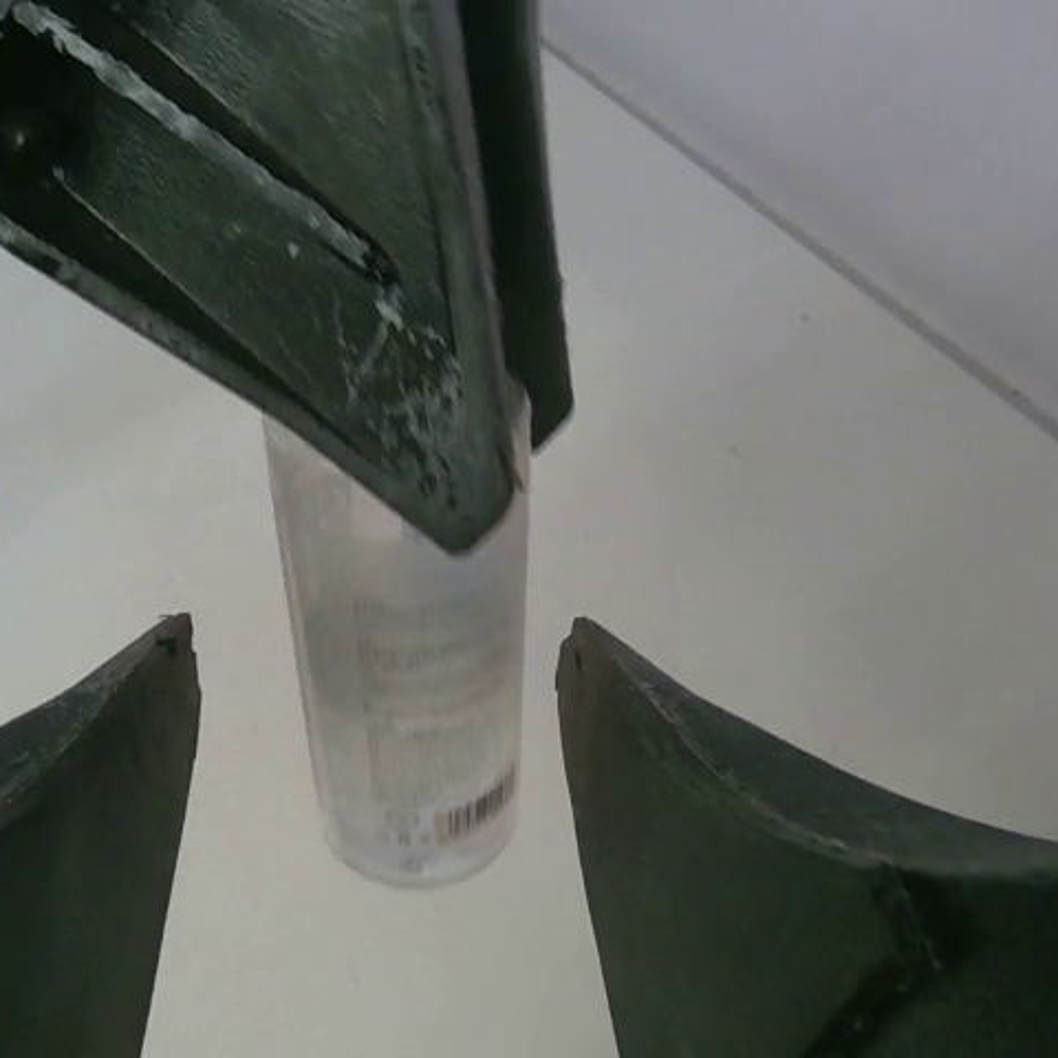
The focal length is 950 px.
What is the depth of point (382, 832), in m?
0.17
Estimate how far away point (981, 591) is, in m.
0.51
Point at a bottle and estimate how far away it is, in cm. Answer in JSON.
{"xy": [404, 607], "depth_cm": 14.3}
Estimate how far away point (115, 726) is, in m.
0.10
